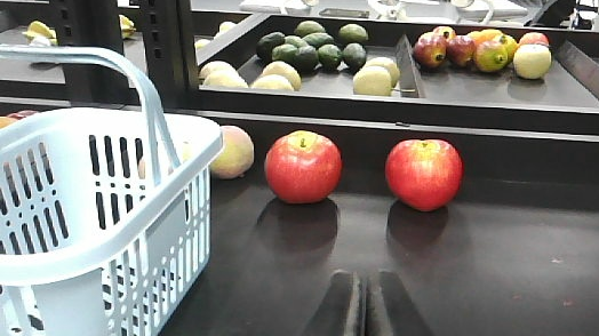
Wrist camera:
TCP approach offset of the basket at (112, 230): 0.230 m
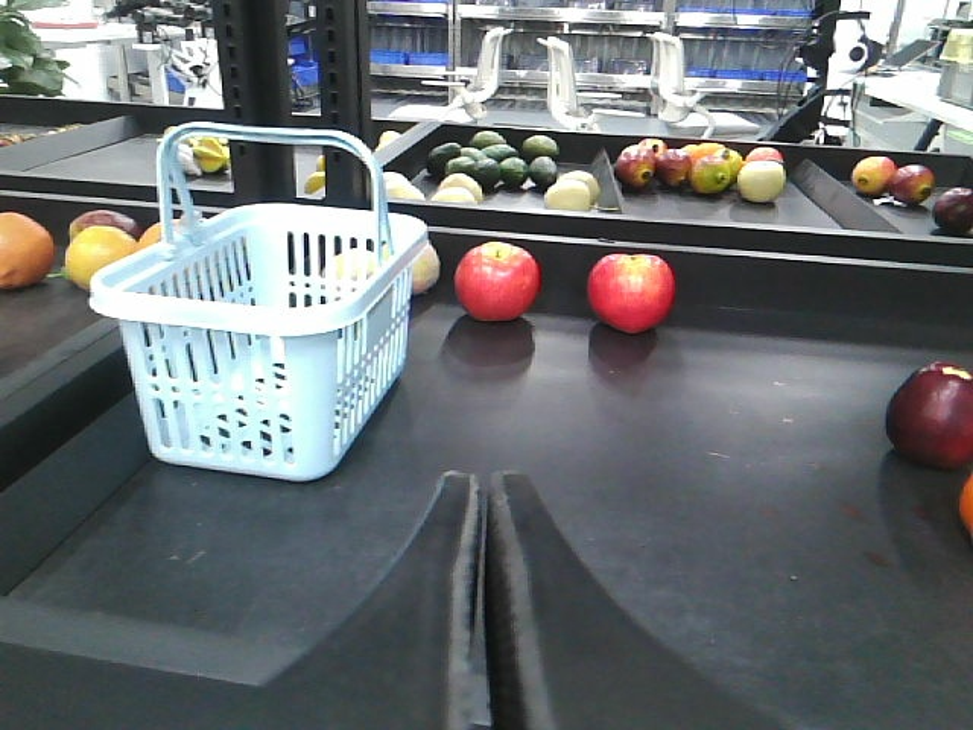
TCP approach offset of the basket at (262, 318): 0.365 m
